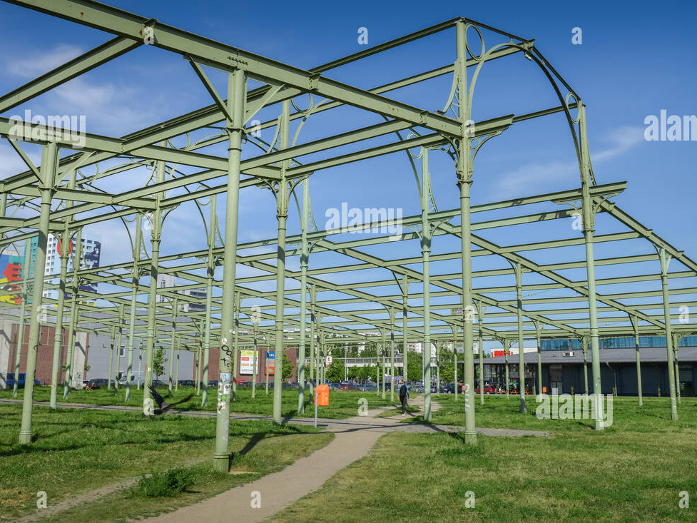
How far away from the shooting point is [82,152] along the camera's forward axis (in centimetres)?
2037

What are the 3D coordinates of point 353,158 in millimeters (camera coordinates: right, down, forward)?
(173, -3400, 19246)

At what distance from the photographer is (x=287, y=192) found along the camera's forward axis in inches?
811

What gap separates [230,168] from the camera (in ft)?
38.6

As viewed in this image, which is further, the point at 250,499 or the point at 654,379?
the point at 654,379

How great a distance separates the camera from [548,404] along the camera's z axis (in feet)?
100

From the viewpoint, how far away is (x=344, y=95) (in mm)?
13667

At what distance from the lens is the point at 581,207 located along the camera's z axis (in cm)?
2096

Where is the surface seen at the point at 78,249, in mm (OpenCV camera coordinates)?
(-14972, -686, 32843)

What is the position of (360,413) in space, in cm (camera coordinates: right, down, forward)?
(65, 792, 3054)

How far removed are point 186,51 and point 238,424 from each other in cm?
1305

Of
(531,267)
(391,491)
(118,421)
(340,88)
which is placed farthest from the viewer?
(531,267)

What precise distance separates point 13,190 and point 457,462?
1689cm

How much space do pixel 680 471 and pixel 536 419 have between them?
14.0 metres

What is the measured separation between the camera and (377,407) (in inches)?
1506

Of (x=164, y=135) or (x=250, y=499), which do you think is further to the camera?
(x=164, y=135)

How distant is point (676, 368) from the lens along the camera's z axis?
201 ft

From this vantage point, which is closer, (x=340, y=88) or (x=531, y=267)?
(x=340, y=88)

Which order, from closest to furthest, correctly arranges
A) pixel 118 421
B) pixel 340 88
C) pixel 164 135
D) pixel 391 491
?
pixel 391 491
pixel 340 88
pixel 164 135
pixel 118 421

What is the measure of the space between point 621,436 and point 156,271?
58.9ft

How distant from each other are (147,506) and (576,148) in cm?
1759

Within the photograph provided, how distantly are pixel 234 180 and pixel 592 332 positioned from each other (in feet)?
46.0

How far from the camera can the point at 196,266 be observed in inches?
1350
